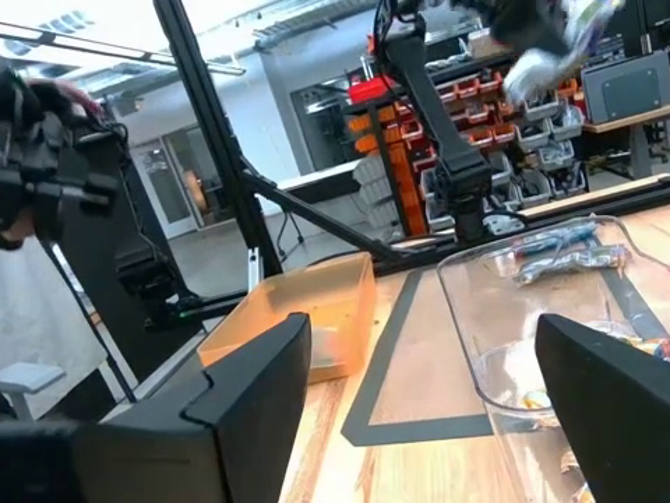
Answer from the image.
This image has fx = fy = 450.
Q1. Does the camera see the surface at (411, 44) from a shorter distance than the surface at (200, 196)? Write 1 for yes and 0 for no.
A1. 1

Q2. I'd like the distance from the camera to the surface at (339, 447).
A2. 1.3ft

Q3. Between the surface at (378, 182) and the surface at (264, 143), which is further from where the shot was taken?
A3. the surface at (264, 143)

